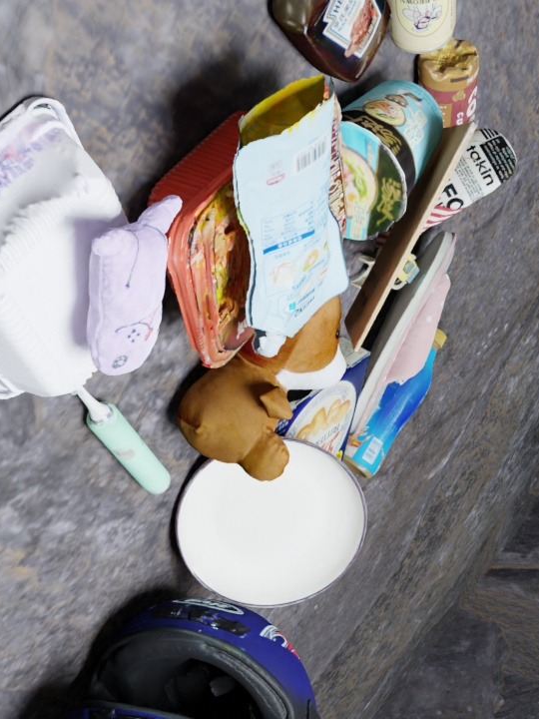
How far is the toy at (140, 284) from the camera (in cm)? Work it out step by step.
Edge pixels: (149, 206), (118, 375)
Real size ~ 10.1 cm
Size in the image = sqrt((149 - 118)**2 + (375 - 206)**2) = 172 px
Focal length ~ 920 px
Depth = focal length * real size / size in the image = 920 * 10.1 / 172 = 54.0 cm
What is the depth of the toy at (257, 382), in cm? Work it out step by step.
Edge pixels: (335, 296), (233, 463)
Real size ~ 17.2 cm
Size in the image = sqrt((335 - 233)**2 + (463 - 296)**2) = 196 px
Depth = focal length * real size / size in the image = 920 * 17.2 / 196 = 80.7 cm
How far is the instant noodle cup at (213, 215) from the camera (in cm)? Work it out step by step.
Edge pixels: (321, 76), (204, 366)
Real size ~ 23.3 cm
Size in the image = sqrt((321 - 204)**2 + (366 - 76)**2) = 313 px
Depth = focal length * real size / size in the image = 920 * 23.3 / 313 = 68.5 cm
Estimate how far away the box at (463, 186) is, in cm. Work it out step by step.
Edge pixels: (485, 127), (424, 232)
Real size ~ 12.2 cm
Size in the image = sqrt((485 - 424)**2 + (232 - 127)**2) = 121 px
Depth = focal length * real size / size in the image = 920 * 12.2 / 121 = 92.8 cm
